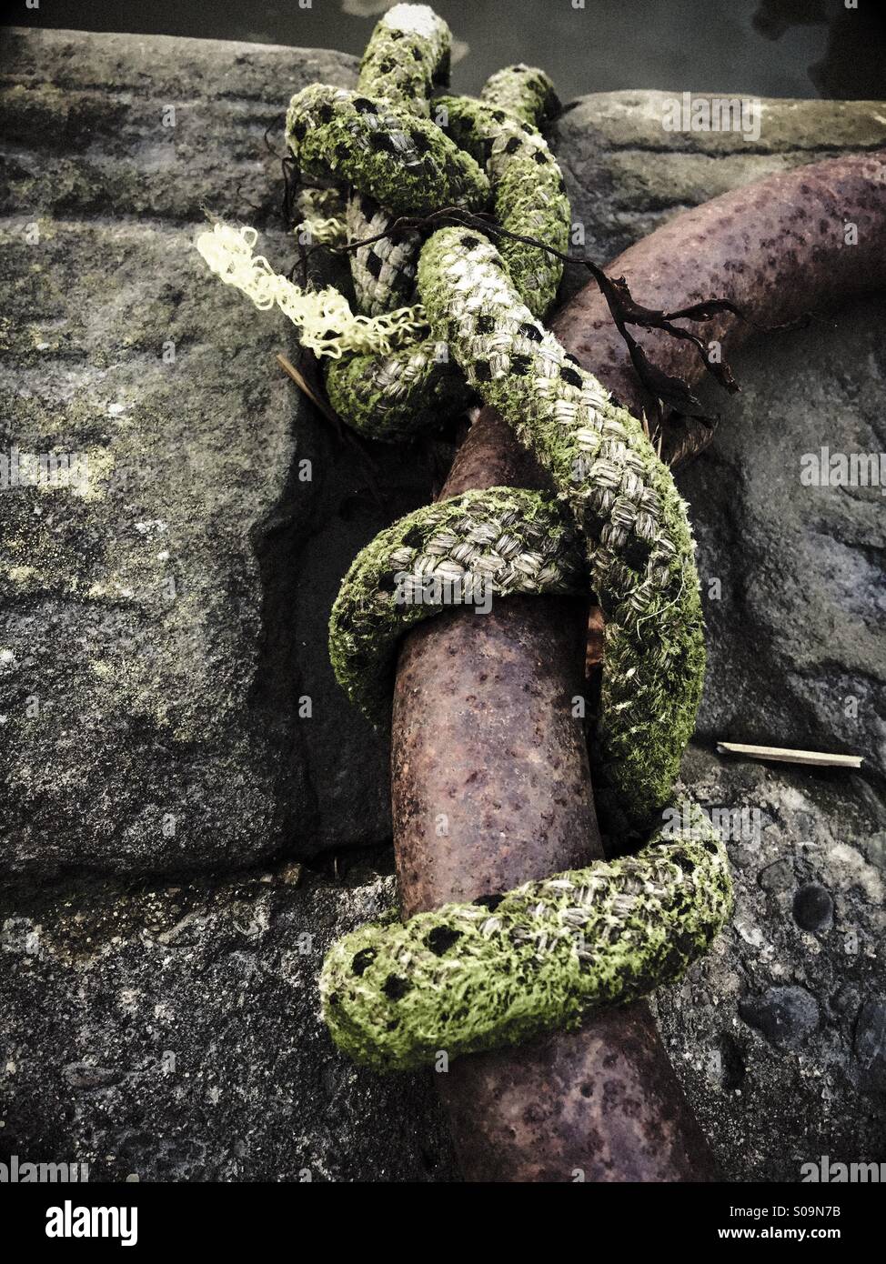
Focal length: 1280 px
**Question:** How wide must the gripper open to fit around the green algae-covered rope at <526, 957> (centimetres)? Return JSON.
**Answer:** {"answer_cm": 3.0}

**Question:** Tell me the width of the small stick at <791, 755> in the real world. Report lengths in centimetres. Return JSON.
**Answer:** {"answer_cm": 0.4}

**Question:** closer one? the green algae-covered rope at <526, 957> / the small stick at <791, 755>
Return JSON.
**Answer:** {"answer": "green algae-covered rope"}

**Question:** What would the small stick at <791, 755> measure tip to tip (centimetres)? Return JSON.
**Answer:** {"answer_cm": 4.1}

